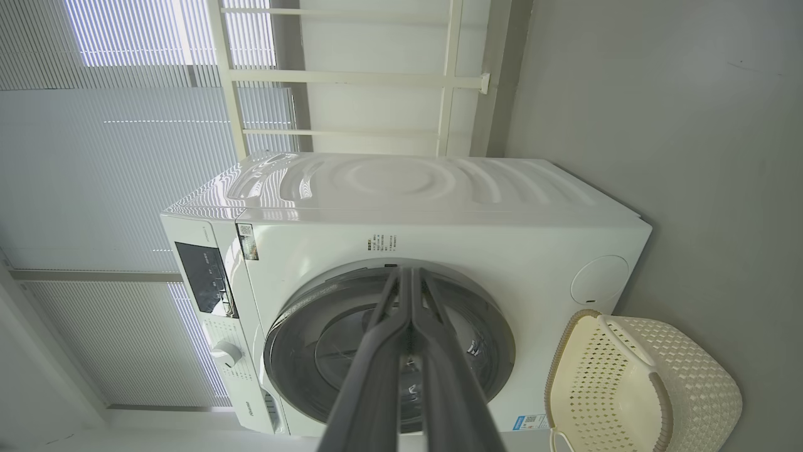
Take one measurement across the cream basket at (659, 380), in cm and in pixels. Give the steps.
True size ≈ 26.2 cm
Edge pixels: (547, 380), (734, 380)
Apparent size = 734 − 547 = 187 px
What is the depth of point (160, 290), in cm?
165.7
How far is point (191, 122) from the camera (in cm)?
128.1
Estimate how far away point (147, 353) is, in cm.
187.1
